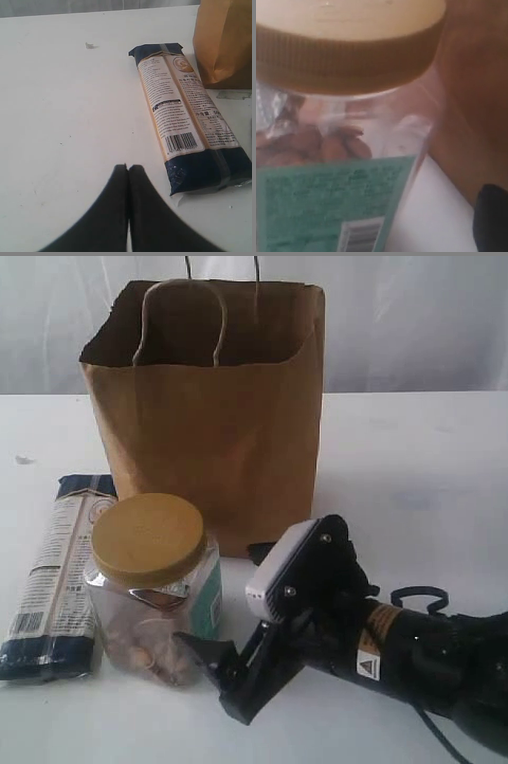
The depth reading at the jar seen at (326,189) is 133 mm.
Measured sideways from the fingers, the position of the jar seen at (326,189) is 4 mm left.
